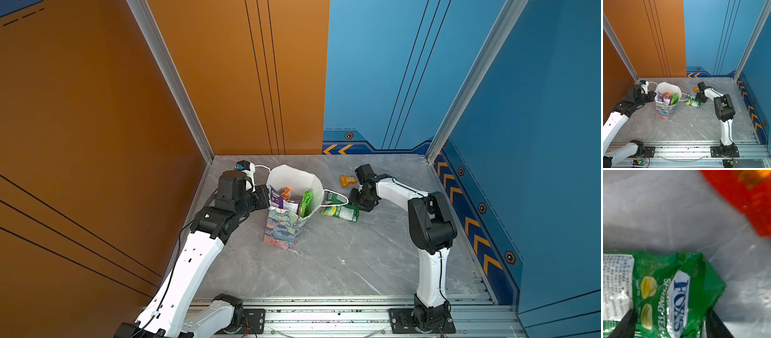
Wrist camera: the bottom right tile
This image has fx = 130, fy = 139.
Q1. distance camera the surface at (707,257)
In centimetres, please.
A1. 9.1 centimetres

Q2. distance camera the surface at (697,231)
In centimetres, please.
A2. 8.6 centimetres

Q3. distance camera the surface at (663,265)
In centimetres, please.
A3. 8.2 centimetres

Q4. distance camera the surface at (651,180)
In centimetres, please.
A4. 8.0 centimetres

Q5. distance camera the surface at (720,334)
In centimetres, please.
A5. 7.7 centimetres

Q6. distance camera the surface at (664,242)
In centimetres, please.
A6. 9.2 centimetres

